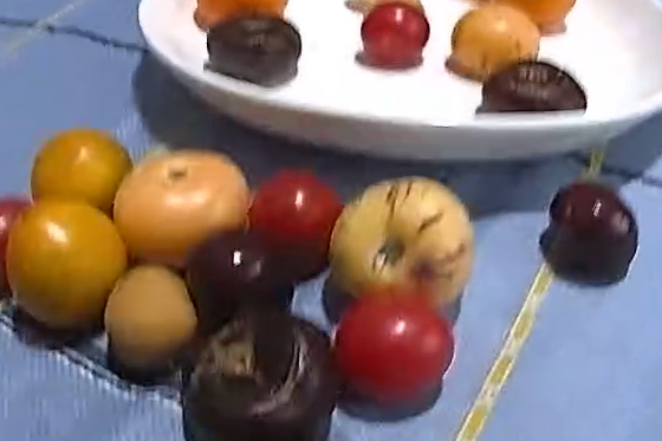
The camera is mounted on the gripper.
The tan round fruit at (403, 232): how wide? 3.9 centimeters
Give me the depth of the tan round fruit at (403, 232). 19.7 centimeters
What distance is the plate from the camera at? 33.0 centimeters
how far away is the plate at (627, 45) from the tan round fruit at (403, 232) 20.5 centimeters
